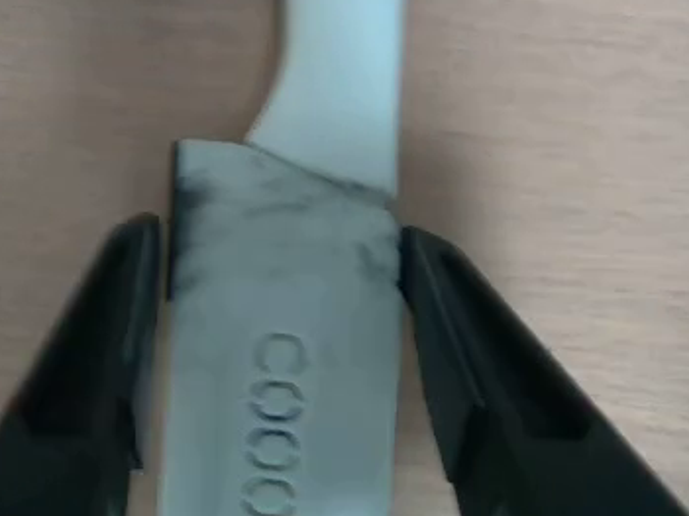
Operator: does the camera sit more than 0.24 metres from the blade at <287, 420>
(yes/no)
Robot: no
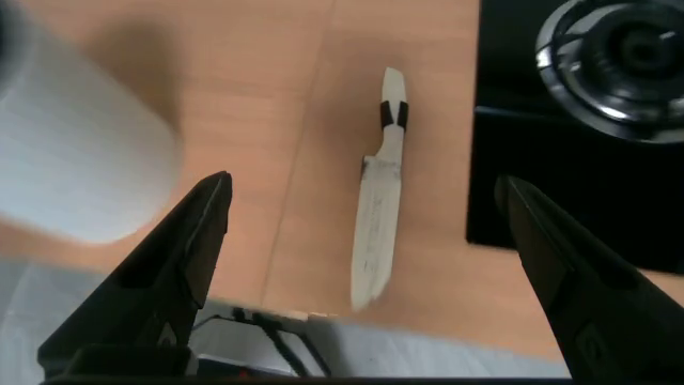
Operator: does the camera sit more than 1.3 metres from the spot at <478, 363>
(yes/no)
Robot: no
